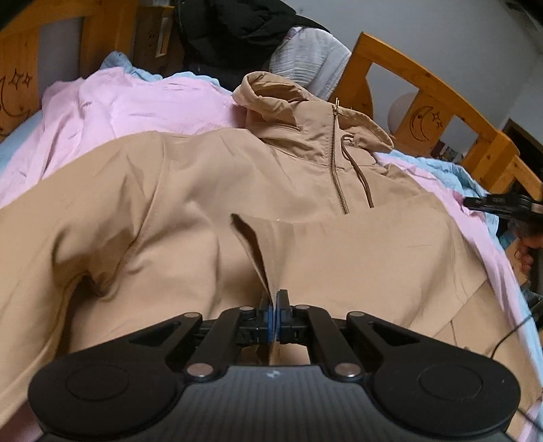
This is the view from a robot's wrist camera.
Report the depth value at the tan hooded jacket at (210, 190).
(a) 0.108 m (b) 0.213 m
(b) 0.213 m

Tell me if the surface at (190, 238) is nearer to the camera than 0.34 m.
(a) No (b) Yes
(b) Yes

